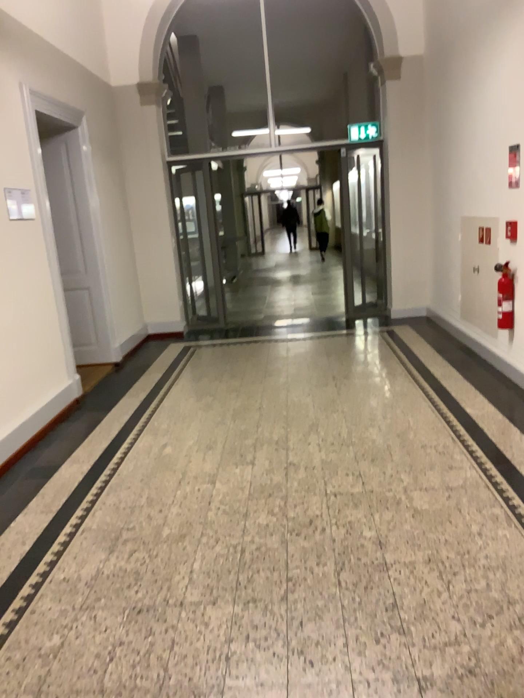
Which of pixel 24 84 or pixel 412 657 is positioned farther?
pixel 24 84

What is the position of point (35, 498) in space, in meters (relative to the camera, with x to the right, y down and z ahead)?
(-1.23, 0.86, 3.19)

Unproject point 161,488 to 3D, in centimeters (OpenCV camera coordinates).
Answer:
(-55, 81, 322)

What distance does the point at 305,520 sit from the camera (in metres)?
2.76

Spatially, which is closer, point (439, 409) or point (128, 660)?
point (128, 660)

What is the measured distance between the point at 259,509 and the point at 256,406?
5.37 ft

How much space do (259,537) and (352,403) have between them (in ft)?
6.21

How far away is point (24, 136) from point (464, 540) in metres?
3.90

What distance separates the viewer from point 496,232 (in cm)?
482

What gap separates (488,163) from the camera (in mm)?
4723

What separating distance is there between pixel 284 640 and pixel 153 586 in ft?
2.08

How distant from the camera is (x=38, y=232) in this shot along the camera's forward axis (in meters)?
4.28

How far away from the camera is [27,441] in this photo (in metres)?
4.03

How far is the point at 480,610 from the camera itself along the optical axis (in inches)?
80.6

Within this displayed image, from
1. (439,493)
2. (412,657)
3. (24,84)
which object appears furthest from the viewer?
(24,84)

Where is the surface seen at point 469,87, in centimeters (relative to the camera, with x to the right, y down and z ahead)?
(174, -212, 488)

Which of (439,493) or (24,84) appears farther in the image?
(24,84)

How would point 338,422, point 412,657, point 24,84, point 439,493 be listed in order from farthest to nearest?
1. point 24,84
2. point 338,422
3. point 439,493
4. point 412,657

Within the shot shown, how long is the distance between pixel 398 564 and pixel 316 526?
0.46 m

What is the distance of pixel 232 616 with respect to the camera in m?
2.14

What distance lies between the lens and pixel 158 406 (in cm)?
462

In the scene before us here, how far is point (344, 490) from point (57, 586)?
1416mm

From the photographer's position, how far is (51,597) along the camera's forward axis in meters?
2.35
